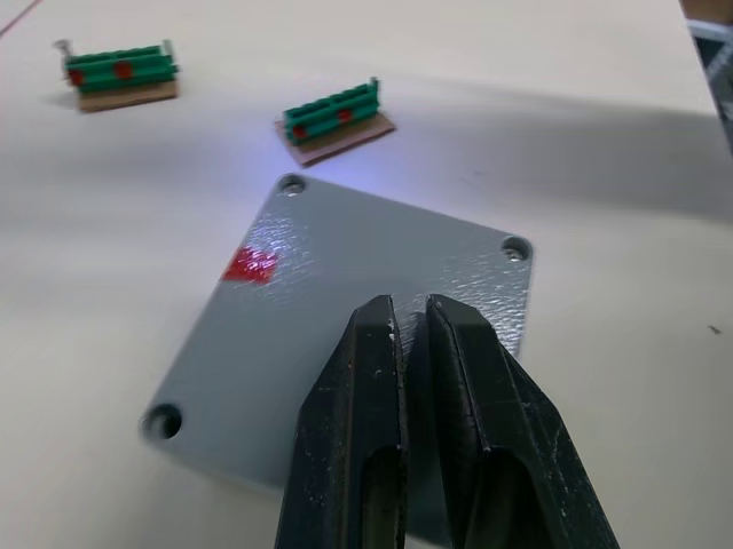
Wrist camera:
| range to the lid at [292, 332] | 10.0 cm |
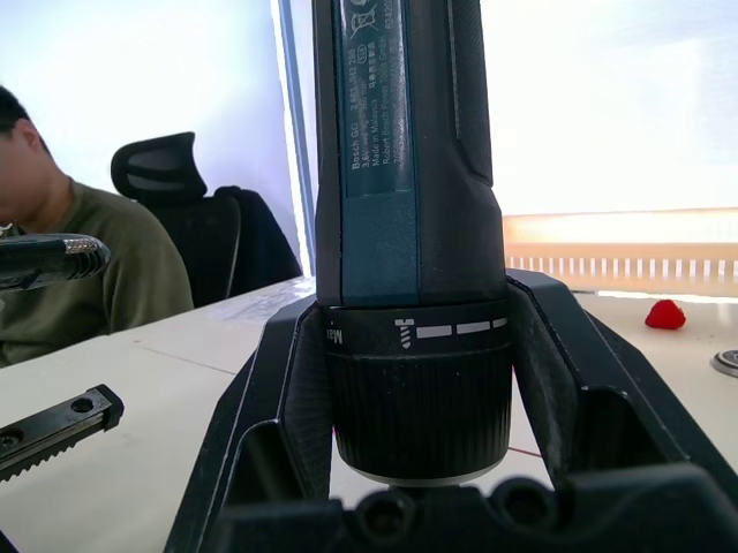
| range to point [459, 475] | 8.4 cm |
